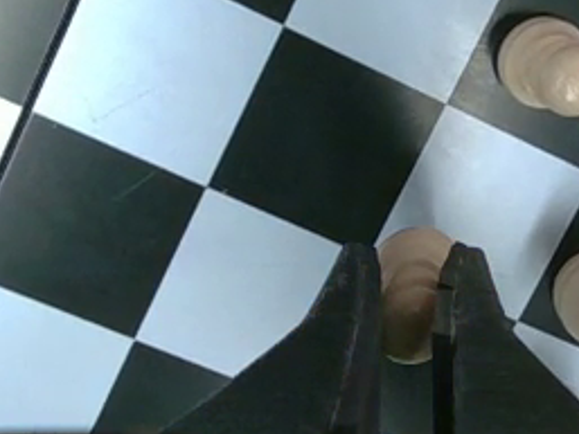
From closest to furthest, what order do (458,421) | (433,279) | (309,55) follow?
1. (458,421)
2. (433,279)
3. (309,55)

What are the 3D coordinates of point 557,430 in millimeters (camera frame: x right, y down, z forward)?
(22, 18, 78)

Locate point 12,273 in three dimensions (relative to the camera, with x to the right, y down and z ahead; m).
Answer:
(-0.047, 0.009, 0.180)

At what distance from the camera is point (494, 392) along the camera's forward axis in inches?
3.48

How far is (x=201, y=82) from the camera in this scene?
0.556 feet

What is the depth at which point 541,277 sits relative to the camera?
179mm

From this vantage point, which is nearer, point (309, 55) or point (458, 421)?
point (458, 421)

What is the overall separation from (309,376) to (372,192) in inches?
3.28

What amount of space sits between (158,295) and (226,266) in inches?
0.51

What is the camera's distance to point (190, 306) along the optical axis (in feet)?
0.596

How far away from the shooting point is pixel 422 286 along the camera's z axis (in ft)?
0.404

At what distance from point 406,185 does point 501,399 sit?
0.090m

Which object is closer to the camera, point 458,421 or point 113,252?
point 458,421

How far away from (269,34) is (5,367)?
0.076 meters

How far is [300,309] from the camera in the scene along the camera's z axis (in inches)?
7.15

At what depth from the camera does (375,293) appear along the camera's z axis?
121 millimetres

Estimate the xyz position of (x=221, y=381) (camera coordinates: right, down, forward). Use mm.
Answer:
(-11, 30, 186)

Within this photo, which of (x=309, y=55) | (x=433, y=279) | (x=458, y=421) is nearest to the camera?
(x=458, y=421)

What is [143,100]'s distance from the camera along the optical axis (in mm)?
170

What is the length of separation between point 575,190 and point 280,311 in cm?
5.9

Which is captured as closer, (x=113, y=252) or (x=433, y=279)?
(x=433, y=279)

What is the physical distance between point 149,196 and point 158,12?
0.105 ft

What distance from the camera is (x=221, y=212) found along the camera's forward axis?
0.176 metres
